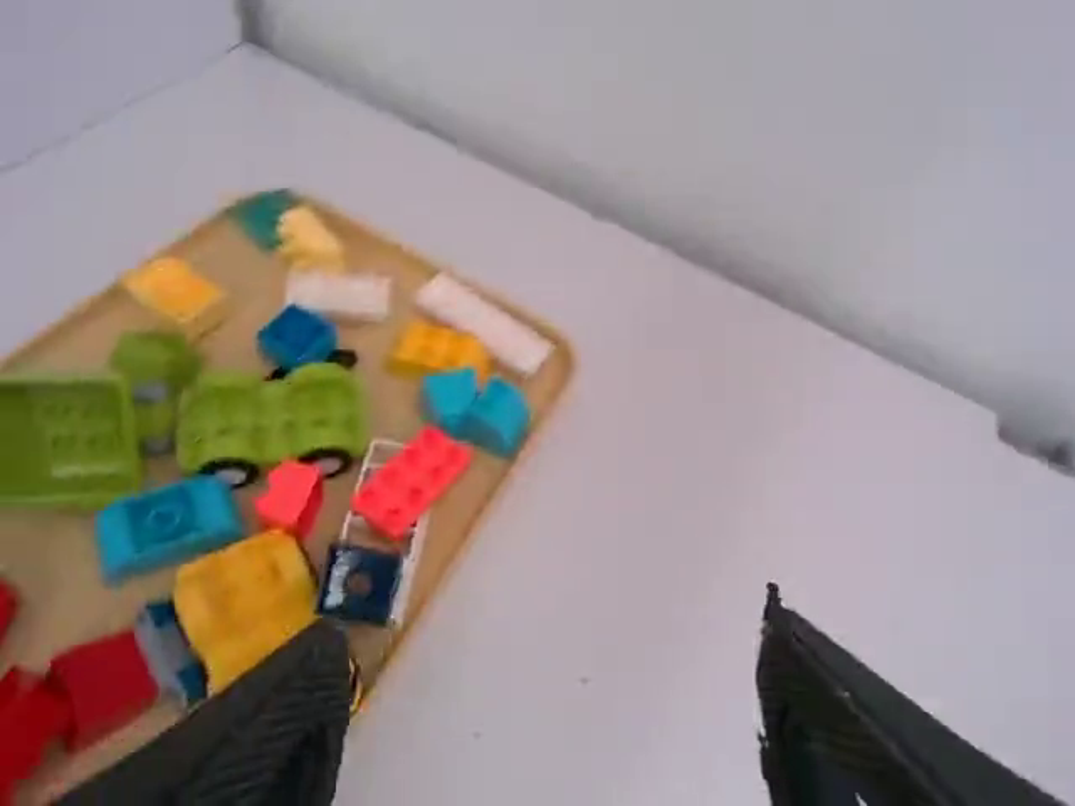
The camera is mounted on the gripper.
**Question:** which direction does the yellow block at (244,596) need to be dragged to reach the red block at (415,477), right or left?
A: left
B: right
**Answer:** B

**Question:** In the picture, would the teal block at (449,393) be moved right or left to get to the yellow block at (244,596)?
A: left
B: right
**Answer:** A

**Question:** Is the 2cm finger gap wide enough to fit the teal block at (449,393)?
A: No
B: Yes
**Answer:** A

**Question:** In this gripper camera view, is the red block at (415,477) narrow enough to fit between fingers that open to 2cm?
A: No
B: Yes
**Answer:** A

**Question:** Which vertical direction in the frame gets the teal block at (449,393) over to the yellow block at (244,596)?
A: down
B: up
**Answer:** A

